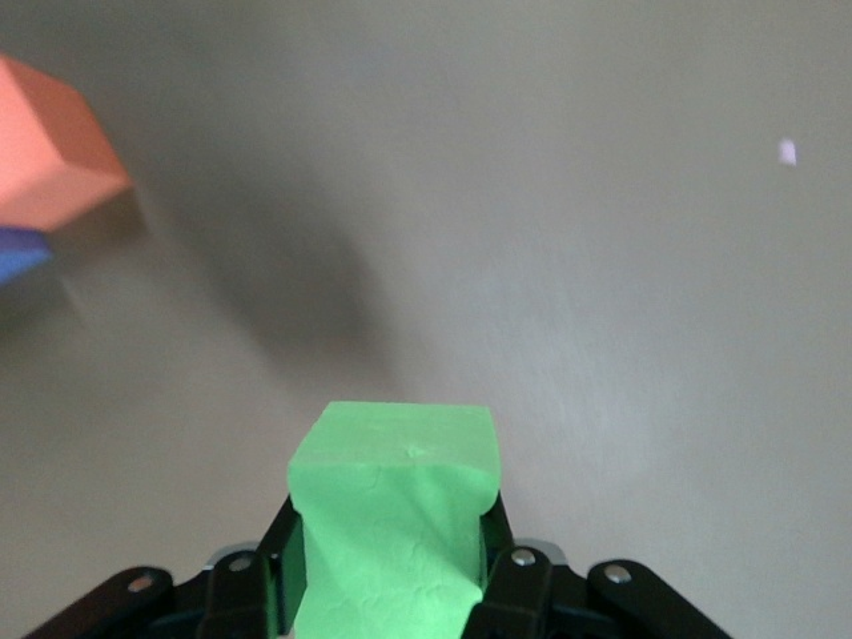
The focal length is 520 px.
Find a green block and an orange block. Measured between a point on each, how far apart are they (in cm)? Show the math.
Green block: pixel (393, 511), depth: about 13.5 cm
Orange block: pixel (47, 148), depth: about 25.3 cm
Gap across the image: about 22.5 cm
Depth gap = 25.3 - 13.5 = 11.8 cm
Total distance = sqrt(gap across the image^2 + depth gap^2) = sqrt(22.5^2 + 11.8^2) = 25.4 cm
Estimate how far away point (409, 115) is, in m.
0.310
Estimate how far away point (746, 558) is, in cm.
34.8
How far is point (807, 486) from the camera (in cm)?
34.3
